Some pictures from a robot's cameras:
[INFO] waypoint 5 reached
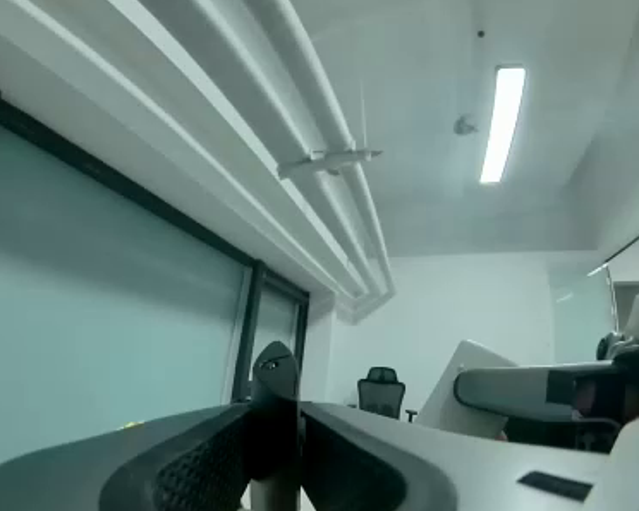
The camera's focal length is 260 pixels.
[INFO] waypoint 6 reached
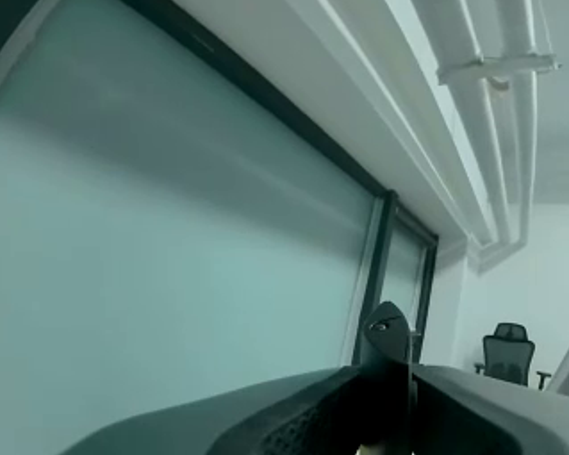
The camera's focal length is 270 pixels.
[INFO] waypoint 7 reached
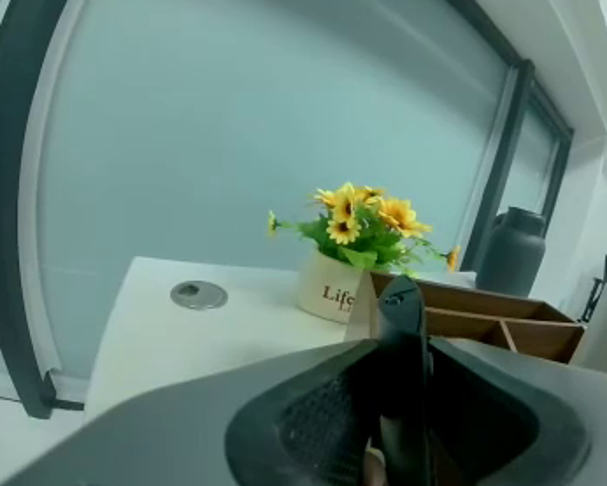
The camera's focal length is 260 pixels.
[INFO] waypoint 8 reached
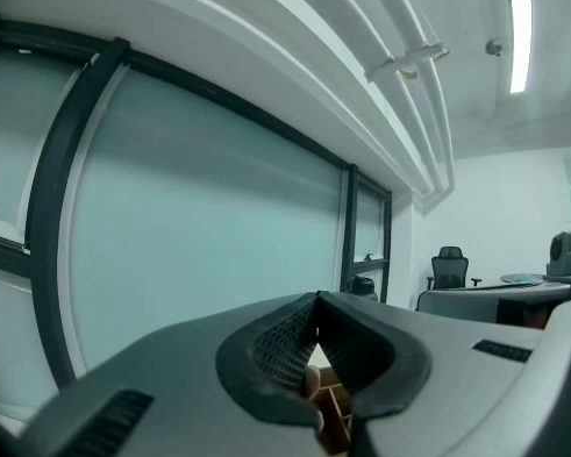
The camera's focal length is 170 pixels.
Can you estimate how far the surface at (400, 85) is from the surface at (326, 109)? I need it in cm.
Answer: about 47 centimeters
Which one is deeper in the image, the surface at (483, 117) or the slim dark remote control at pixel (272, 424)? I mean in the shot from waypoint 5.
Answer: the surface at (483, 117)
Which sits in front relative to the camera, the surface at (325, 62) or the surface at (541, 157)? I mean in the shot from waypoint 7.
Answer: the surface at (325, 62)
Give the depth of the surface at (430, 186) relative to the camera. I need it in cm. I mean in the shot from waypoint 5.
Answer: about 306 centimeters
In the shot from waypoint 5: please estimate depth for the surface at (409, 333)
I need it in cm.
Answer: about 298 centimeters
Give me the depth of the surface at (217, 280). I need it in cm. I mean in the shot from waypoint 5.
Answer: about 147 centimeters
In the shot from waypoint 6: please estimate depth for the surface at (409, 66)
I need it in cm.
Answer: about 85 centimeters
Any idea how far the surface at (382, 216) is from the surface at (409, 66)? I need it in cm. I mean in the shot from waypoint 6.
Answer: about 81 centimeters
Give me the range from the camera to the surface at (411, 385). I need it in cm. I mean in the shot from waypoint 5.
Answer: about 275 centimeters
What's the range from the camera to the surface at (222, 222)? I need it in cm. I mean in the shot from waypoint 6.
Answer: about 91 centimeters
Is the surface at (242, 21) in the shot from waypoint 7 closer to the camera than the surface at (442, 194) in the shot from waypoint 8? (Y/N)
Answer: Y
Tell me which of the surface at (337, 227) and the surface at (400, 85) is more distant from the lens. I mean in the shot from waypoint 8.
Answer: the surface at (337, 227)
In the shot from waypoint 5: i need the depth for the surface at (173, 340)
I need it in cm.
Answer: about 113 centimeters
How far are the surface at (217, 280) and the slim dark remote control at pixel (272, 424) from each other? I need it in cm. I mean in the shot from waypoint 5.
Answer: about 151 centimeters
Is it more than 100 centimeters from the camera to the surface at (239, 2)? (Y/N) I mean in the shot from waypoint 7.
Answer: N
